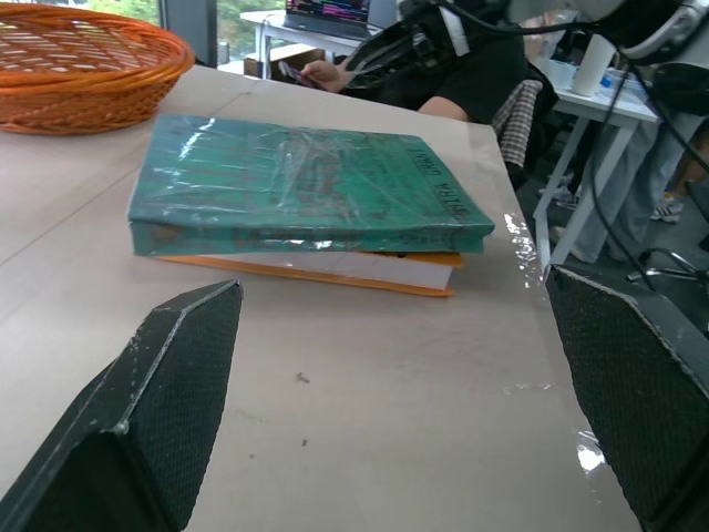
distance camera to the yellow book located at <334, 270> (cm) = 27.6
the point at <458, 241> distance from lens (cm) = 28.1
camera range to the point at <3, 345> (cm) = 20.0
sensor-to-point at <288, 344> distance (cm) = 22.9
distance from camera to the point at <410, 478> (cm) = 18.2
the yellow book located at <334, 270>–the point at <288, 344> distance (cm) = 6.4
